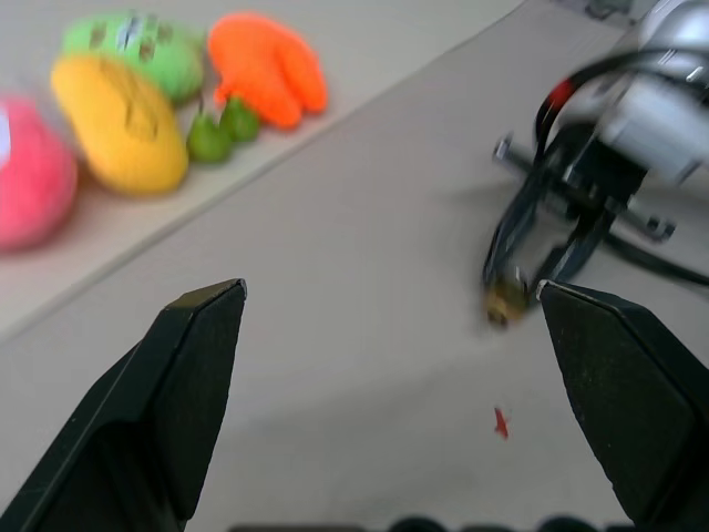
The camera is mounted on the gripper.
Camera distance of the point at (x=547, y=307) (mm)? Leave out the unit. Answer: 100
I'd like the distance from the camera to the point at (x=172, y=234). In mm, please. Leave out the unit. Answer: 267
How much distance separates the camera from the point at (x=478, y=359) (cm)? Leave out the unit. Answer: 24.9
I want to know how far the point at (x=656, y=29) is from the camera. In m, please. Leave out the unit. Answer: 0.209
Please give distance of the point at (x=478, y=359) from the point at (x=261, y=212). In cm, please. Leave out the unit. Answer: 16.5
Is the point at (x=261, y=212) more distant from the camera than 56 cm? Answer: No
